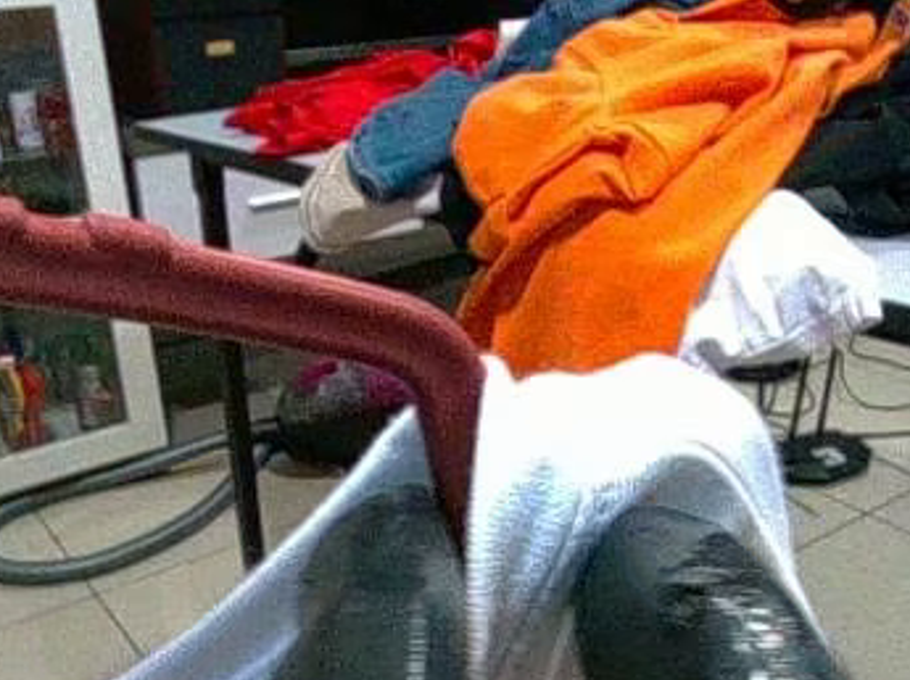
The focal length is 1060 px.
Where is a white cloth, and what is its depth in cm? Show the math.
Pixel: (789, 291)
Edge pixels: (721, 259), (823, 347)
Span in the image = sqrt((823 - 721)**2 + (347 - 259)**2) = 135 px
Real span ~ 7.5 cm
Depth = focal length * real span / span in the image = 1060 * 7.5 / 135 = 58.9 cm
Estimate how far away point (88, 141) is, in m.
1.560
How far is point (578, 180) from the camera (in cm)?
63.4
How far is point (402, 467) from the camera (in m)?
0.100
